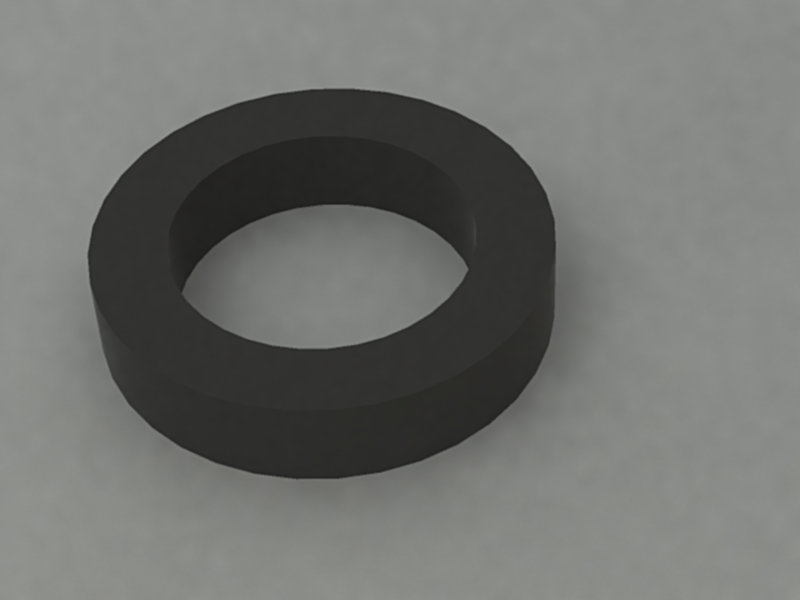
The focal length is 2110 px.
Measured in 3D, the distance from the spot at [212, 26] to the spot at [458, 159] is five inches.
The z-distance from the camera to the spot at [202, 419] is nineteen inches.
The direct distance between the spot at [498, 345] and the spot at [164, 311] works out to three inches.
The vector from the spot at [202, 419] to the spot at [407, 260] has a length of three inches.
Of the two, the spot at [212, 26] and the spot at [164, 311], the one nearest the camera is the spot at [164, 311].
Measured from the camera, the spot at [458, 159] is twenty-one inches away.
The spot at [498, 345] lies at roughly nineteen inches from the camera.
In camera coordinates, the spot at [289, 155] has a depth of twenty-two inches.
